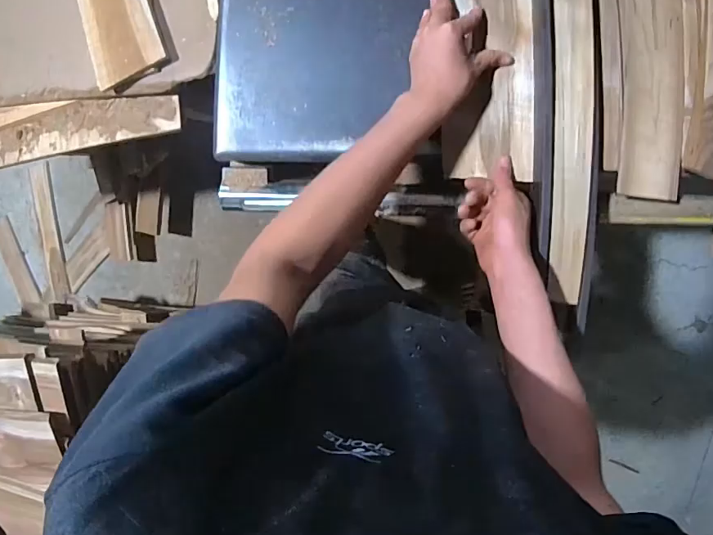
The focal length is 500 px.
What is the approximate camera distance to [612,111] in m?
0.548

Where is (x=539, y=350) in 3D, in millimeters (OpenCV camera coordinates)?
(185, 87, 485)

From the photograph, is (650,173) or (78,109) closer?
(650,173)

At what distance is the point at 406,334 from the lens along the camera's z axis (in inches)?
17.16

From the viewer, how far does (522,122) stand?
22.66 inches

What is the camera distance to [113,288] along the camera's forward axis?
145.0 centimetres

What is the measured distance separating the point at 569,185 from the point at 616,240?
1.025m

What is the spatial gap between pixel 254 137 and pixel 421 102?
228mm

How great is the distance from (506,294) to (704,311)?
1370 millimetres

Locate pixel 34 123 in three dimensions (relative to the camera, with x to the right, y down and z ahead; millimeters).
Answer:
(-514, -215, 656)

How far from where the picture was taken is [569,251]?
0.557 meters

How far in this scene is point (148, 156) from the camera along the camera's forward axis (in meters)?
1.205

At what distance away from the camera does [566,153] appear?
0.542 metres

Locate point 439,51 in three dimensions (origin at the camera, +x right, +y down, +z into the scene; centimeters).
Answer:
(9.0, -22.9, 49.6)

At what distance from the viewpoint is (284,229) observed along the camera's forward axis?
41.2 centimetres

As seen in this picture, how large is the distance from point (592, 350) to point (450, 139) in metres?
1.162

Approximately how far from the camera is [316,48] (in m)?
0.581

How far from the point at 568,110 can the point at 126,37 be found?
579 mm

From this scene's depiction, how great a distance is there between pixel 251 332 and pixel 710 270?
1.626 meters

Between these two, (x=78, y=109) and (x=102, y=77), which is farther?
(x=78, y=109)
